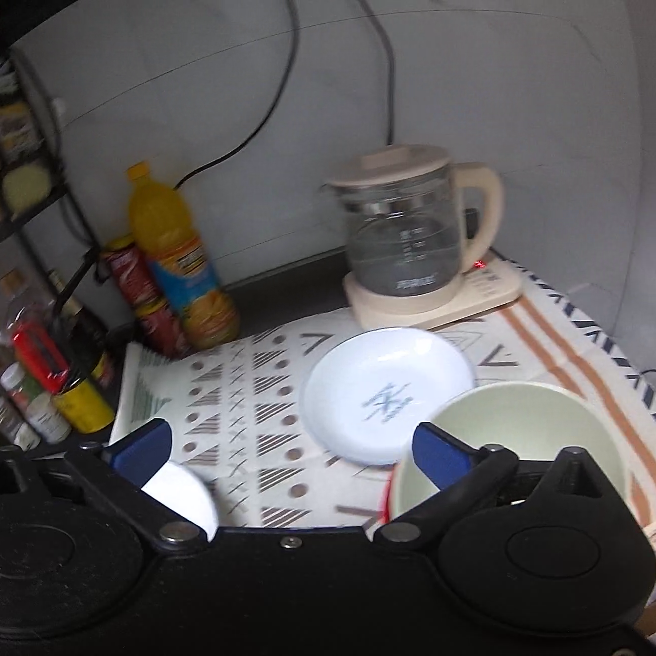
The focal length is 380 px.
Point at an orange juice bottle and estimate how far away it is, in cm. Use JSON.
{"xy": [178, 252], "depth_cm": 46.0}
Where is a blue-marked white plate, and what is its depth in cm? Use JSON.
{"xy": [386, 394], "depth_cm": 38.8}
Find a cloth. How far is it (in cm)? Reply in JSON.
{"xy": [260, 403], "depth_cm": 44.2}
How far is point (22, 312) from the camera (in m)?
0.371
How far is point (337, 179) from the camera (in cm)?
38.2
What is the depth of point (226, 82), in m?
0.420
